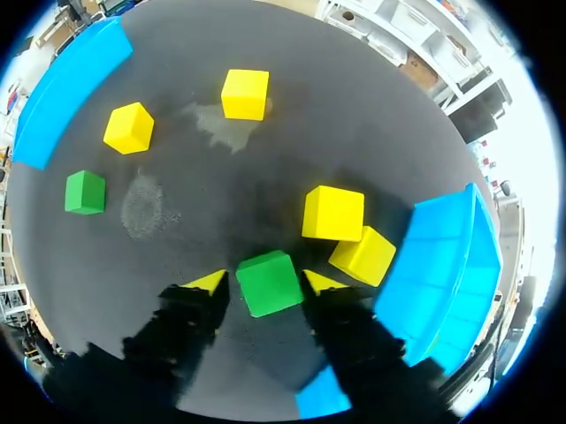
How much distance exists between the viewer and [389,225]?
0.427ft

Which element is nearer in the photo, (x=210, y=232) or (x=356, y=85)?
(x=210, y=232)

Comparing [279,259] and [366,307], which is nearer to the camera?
[366,307]

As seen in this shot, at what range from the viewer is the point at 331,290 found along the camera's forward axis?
8.1 centimetres

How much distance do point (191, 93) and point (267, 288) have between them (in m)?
0.164

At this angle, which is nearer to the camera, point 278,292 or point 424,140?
point 278,292

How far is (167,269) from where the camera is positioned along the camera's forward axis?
0.113 m

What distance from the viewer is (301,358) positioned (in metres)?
0.110

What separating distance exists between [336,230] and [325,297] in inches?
1.42

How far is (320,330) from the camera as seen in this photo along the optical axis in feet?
0.217

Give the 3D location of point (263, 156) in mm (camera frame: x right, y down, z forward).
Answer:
(-6, -35, 129)

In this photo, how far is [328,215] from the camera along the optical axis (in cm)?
9.6

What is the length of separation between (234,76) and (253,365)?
21.7 cm

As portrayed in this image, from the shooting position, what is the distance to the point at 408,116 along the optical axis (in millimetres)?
150

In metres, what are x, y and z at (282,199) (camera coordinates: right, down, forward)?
(0.007, -0.005, 0.126)

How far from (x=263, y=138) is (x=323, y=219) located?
75mm

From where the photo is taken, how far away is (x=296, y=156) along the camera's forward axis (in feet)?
0.429

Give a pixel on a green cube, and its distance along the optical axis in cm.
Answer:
[269, 283], 8.8 cm
